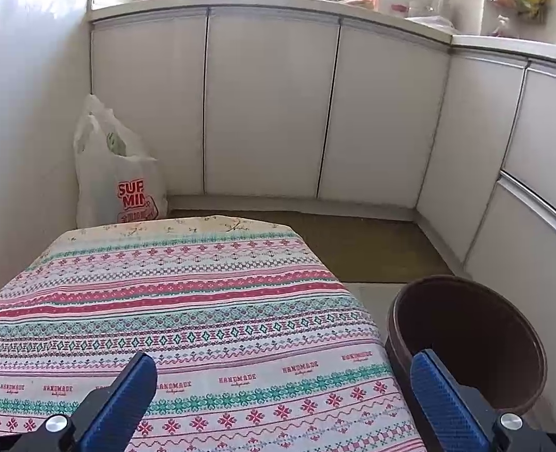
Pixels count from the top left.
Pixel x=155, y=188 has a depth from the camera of 38.8 inches.
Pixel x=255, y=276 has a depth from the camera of 19.0 inches.
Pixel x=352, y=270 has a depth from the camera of 37.6 inches.
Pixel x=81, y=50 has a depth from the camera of 30.5 inches.
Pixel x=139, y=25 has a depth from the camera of 32.2 inches.
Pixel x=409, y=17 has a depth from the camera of 47.2 inches.
